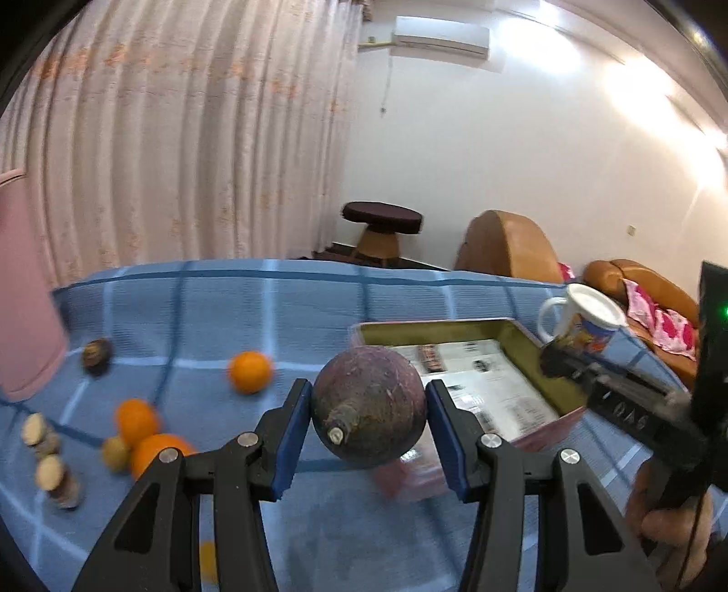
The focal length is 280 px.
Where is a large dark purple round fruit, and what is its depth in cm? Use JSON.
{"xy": [367, 401], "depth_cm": 9.4}
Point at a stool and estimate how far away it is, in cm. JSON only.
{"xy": [385, 221], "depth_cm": 190.2}
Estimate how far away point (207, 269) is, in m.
0.274
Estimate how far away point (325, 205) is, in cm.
224.6
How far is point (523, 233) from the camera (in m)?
1.190
